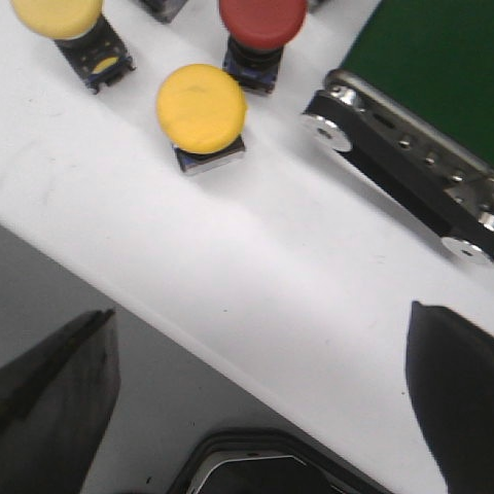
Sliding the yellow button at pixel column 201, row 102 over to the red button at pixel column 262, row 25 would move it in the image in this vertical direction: up.
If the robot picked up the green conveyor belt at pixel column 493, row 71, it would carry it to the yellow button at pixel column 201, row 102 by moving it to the left in the frame.
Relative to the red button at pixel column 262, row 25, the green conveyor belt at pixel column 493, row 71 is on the right in the image.
